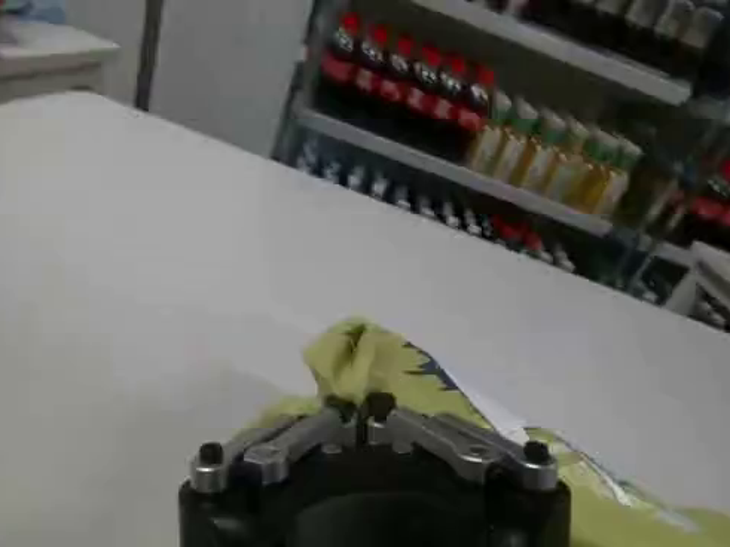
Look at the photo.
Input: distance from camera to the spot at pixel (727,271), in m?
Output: Around 1.109m.
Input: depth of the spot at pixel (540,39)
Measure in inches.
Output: 47.2in or so.
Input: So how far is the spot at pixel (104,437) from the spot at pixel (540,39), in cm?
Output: approx 128.2cm
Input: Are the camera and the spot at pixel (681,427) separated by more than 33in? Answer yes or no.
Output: no
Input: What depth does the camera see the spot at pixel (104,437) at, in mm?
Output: I'd estimate 220mm.
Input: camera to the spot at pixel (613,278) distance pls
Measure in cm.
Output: Around 134.3cm.
